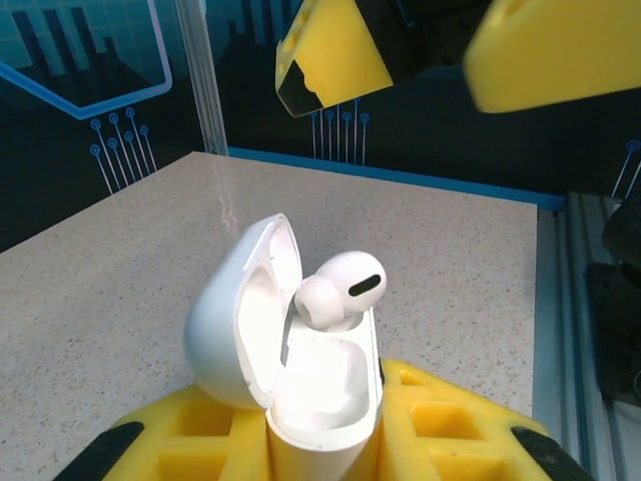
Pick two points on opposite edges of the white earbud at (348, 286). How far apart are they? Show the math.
Actual size ~ 2.2 cm
Opposite edges: (305, 322), (379, 261)
Size in the image = sqrt((379 - 305)**2 + (322 - 261)**2) = 96 px
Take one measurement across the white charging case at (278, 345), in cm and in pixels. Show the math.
Actual size ~ 3.7 cm
Opposite edges: (213, 275), (366, 439)
Size in the image = sqrt((366 - 213)**2 + (439 - 275)**2) = 224 px
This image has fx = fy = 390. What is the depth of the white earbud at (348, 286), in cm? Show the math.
Depth = focal length * actual size / size in the image = 390 * 2.2 / 96 = 8.9 cm
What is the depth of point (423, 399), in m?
0.07
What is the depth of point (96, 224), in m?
0.62
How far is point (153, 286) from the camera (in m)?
0.49
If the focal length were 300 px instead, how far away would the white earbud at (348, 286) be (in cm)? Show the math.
Depth = focal length * actual size / size in the image = 300 * 2.2 / 96 = 6.9 cm
